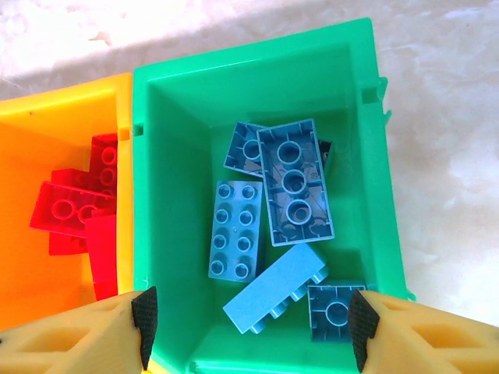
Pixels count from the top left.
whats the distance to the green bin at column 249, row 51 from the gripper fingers Around 11.3 cm, I'd say.
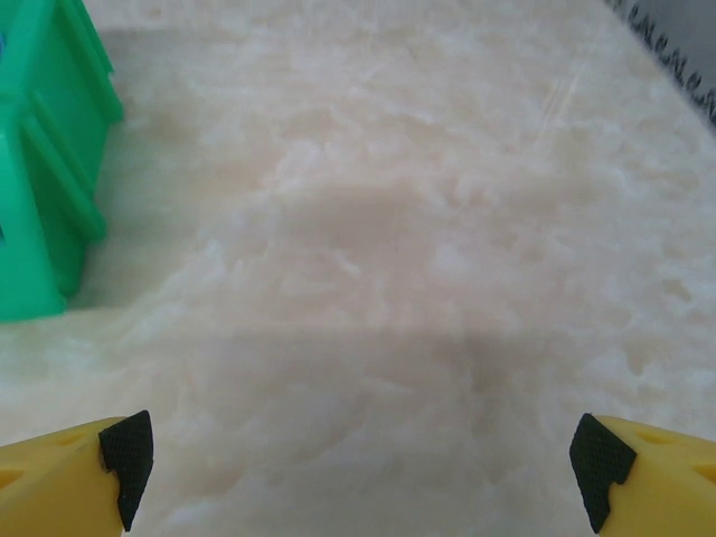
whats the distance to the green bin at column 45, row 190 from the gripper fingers Around 15.9 cm, I'd say.
